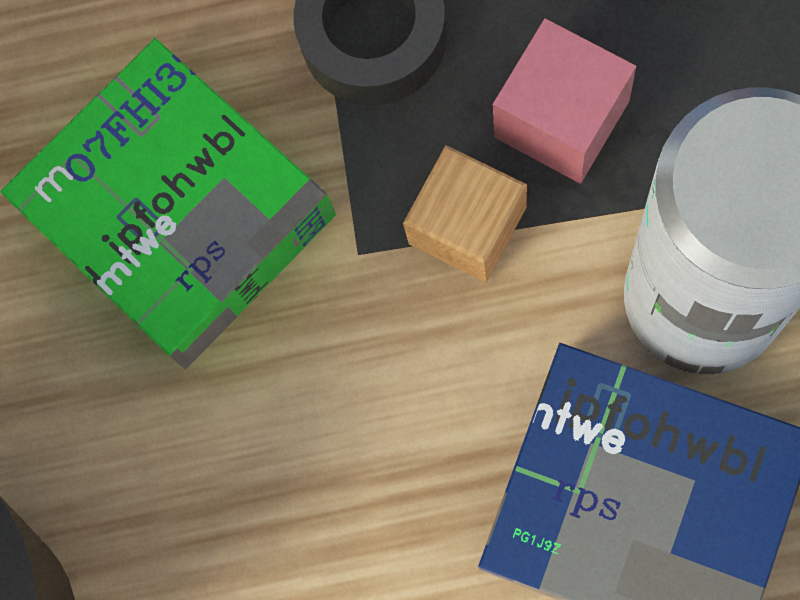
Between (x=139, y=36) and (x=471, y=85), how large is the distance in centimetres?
12.0

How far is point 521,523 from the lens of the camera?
48.3 centimetres

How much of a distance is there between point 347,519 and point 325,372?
0.050 meters

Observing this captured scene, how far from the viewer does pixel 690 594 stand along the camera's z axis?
475mm

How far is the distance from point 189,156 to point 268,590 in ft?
0.476

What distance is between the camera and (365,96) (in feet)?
1.760

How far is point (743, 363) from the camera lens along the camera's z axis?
1.658ft

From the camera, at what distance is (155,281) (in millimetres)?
510

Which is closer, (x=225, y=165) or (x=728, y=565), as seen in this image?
(x=728, y=565)

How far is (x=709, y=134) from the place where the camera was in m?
0.396

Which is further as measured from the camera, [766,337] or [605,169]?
[605,169]

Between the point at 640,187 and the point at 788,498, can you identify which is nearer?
the point at 788,498

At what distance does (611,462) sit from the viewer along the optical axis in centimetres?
48.5

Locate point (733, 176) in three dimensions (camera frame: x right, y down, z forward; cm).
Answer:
(8.4, -3.1, 39.3)

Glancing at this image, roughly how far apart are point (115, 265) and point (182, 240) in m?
0.023

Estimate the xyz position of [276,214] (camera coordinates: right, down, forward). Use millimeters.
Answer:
(-40, -28, 512)

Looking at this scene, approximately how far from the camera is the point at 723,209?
392 millimetres

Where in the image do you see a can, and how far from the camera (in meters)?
[720,234], 0.391 meters

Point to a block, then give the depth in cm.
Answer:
(562, 100), 50.5 cm
